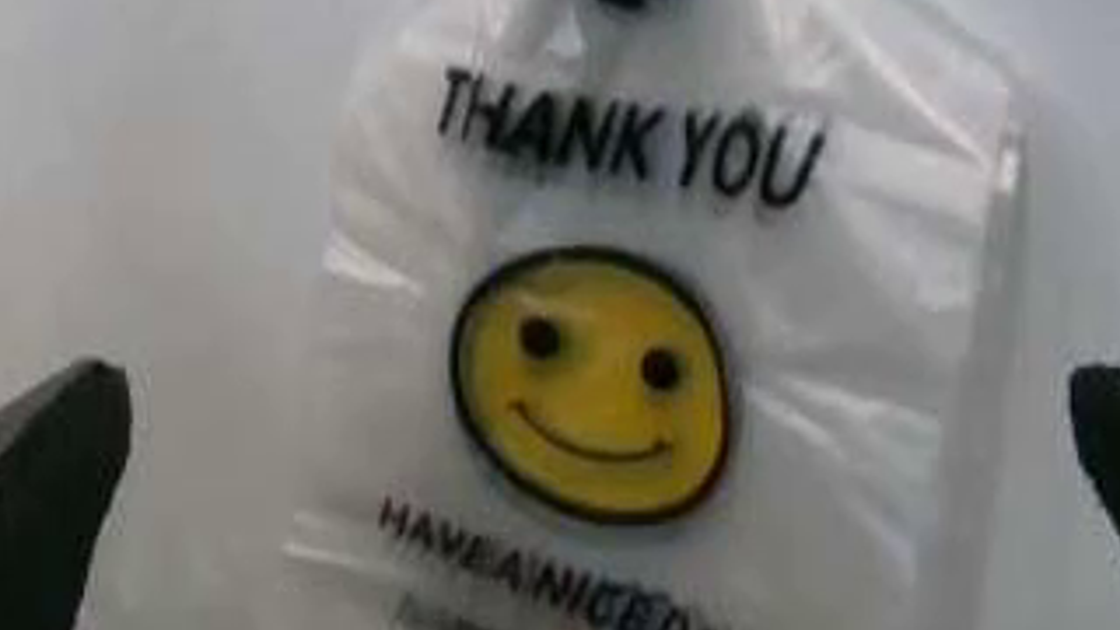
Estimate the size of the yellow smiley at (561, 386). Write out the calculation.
Actual span ~ 12.4 cm
Edges: (453, 386), (726, 386)
Apparent span = 726 - 453 = 273 px
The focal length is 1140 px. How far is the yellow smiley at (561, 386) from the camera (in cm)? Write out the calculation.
Distance from the camera = focal length * actual span / apparent span = 1140 * 12.4 / 273 = 51.8 cm
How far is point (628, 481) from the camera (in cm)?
48.5
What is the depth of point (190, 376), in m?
0.658
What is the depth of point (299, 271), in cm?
61.0
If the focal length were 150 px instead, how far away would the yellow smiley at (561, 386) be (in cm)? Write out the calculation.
Distance from the camera = focal length * actual span / apparent span = 150 * 12.4 / 273 = 6.8 cm
